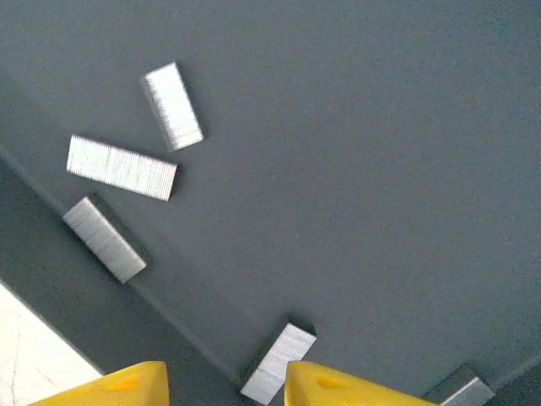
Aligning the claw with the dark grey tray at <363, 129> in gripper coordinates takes 4.6 centimetres right and 4.0 centimetres up.
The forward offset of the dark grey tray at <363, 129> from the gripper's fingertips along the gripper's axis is 7.0 centimetres.
